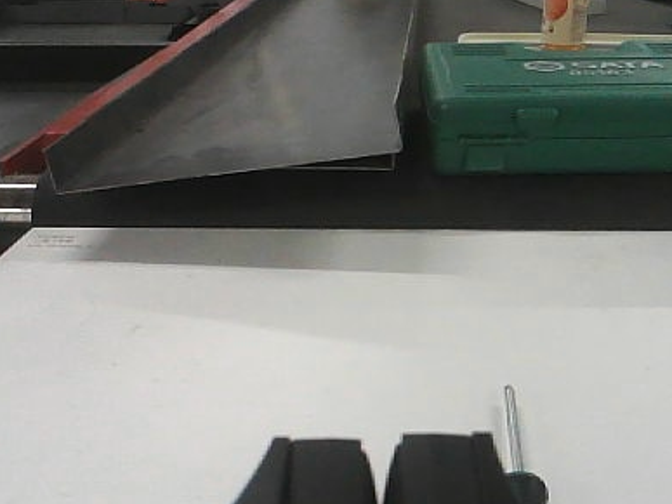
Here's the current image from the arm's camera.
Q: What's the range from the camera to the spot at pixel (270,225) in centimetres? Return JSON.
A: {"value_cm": 79.3}
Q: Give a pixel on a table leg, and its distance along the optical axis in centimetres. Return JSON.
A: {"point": null, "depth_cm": null}
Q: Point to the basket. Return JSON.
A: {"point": null}
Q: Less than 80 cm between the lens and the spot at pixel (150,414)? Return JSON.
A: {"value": true}
